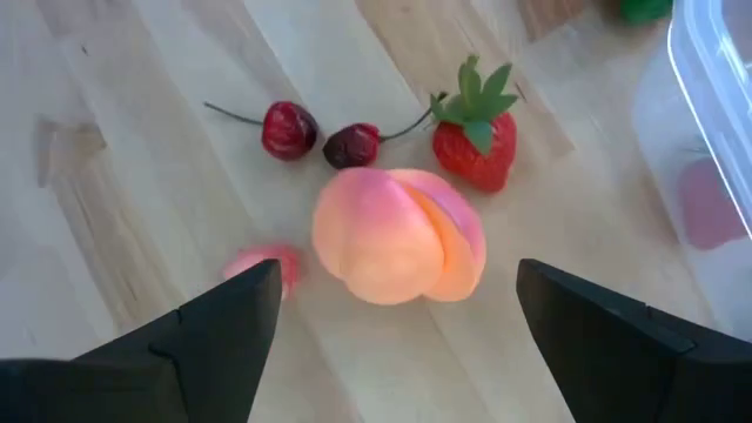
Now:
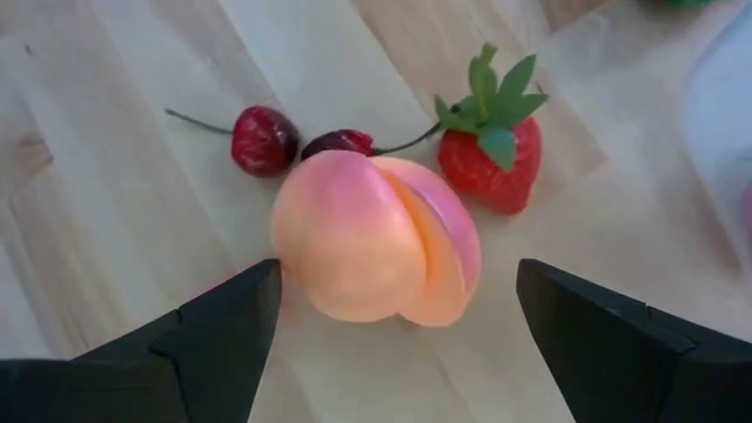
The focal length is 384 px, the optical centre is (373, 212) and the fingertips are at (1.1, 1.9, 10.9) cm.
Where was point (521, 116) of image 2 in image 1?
[498, 112]
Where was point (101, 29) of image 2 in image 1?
[146, 32]
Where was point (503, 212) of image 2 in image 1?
[486, 190]
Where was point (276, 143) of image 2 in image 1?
[299, 132]
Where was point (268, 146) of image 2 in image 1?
[292, 134]
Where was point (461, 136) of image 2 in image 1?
[450, 128]
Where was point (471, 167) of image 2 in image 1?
[458, 153]
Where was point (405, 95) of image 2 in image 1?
[405, 90]
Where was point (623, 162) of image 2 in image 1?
[587, 151]
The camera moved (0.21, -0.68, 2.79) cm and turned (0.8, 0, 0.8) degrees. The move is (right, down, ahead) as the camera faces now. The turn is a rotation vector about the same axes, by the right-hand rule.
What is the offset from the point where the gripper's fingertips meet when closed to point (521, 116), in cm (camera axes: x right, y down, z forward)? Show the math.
In image 1: (498, 112)
Lens distortion: small
With the camera's turn undone = (498, 112) rotated by (-0.8, 0, -0.8) degrees = (496, 116)
Shift in x = 496 − 521 = -25 px
Pixels from centre = 496 − 373 = 123 px
Depth = (focal length × move right − pixels from centre × move ahead) / shift = (384 × 0.21 − 123 × 2.79) / (-25) = (80.64 − 343.17) / (-25) = -262.53 / (-25) = 10.5 cm
Right of the camera = (x − centre x) × depth / focal length = (521 − 373) × 10.5 / 384 = 4.0 cm
Down from the camera = (y − centre y) × depth / focal length = (116 − 212) × 10.5 / 384 = -2.6 cm
Offset = (right, down, depth) − fingertips = (4.0, -2.6, 10.5) − (1.1, 1.9, 10.9) = (2.9, -4.5, -0.4) cm
Between the fingers? no
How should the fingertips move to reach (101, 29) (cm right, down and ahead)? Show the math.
In image 1: (146, 32)
Lens distortion: small
With the camera's turn undone = (146, 32) rotated by (-0.8, 0, -0.8) degrees = (145, 42)
Shift in x = 145 − 101 = 44 px
Pixels from centre = 145 − 373 = -228 px
Depth = (focal length × move right − pixels from centre × move ahead) / shift = (384 × 0.21 − (-228) × 2.79) / 44 = (80.64 − (-636.12)) / 44 = 716.76 / 44 = 16.3 cm
Right of the camera ≈ -11.7 cm
Down from the camera ≈ -7.9 cm
Offset = (right, down, depth) − fingertips = (-11.7, -7.9, 16.3) − (1.1, 1.9, 10.9) = (-12.8, -9.8, 5.4) cm
Between the fingers? no
